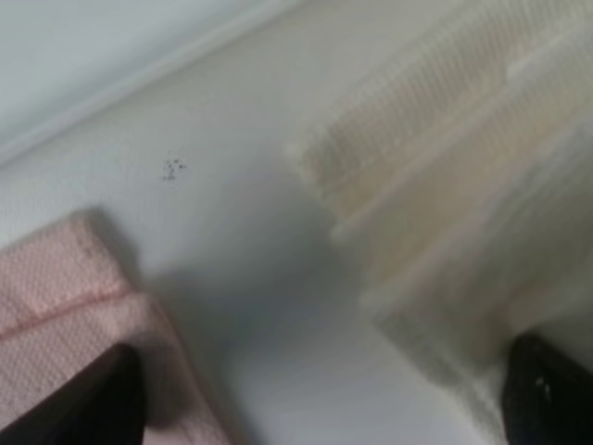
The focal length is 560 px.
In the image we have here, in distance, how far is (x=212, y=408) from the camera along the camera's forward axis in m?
0.11

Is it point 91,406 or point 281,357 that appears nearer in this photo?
point 91,406

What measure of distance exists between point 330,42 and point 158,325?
0.06 metres

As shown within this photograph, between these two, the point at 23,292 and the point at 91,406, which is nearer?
the point at 91,406

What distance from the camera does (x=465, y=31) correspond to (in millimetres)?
100

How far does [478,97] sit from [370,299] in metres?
0.04

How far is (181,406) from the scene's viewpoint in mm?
111

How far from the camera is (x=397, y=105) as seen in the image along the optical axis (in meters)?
0.10

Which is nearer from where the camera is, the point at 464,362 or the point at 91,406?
the point at 91,406

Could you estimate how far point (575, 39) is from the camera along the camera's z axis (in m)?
0.10

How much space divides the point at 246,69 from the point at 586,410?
0.247 ft

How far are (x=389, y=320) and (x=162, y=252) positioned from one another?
4.6cm

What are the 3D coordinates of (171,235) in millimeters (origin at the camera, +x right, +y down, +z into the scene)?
(-23, 3, 105)

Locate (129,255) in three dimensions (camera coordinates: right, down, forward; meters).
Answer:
(-0.031, 0.007, 0.105)

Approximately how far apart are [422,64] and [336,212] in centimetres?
3.1

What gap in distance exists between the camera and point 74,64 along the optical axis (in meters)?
0.10

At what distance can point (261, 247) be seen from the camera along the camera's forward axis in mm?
107

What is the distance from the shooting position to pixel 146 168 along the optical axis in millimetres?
102

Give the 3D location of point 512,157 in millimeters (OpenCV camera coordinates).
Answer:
(40, -12, 104)

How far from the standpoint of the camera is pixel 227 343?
11.0cm
